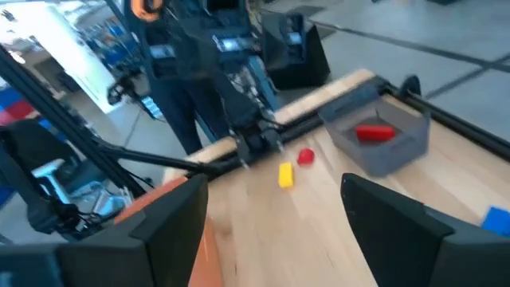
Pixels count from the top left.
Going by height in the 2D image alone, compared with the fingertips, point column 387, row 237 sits lower.
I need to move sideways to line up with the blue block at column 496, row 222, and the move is 29 centimetres right.
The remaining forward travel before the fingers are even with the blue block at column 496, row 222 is 16 centimetres.
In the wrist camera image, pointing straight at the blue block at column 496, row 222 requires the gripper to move down.
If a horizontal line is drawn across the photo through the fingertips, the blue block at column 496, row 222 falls below it.
